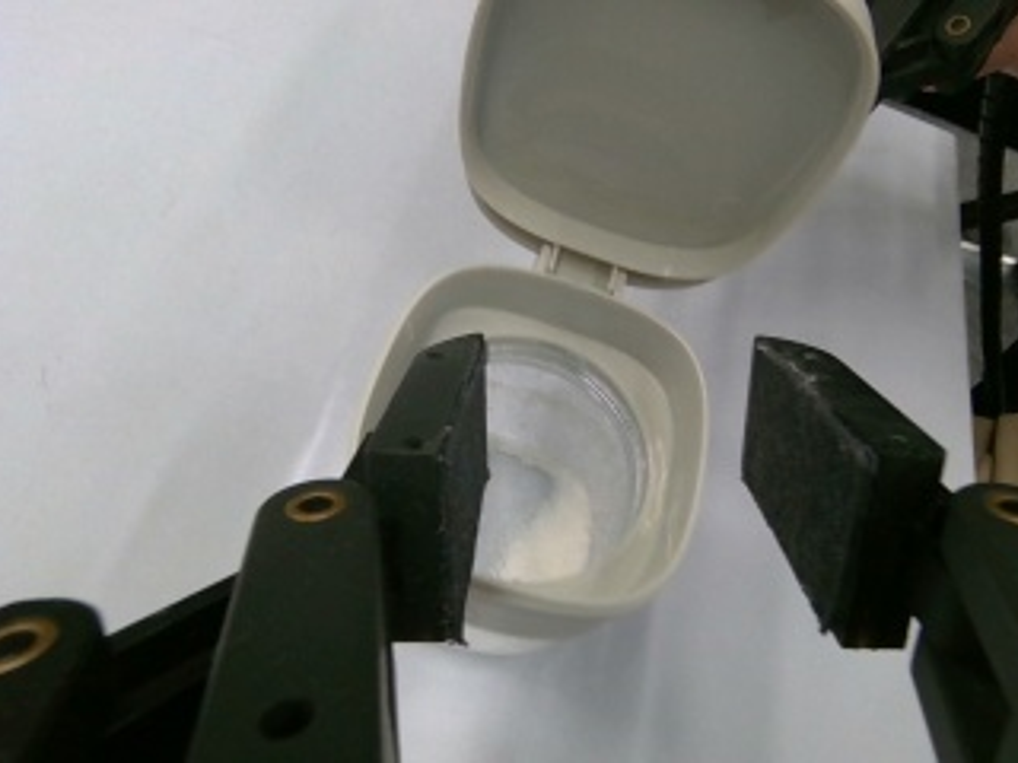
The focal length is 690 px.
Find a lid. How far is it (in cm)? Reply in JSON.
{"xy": [666, 116], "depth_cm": 13.5}
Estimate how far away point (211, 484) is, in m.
0.224
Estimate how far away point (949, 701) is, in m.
0.068
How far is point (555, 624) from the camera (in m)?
0.142
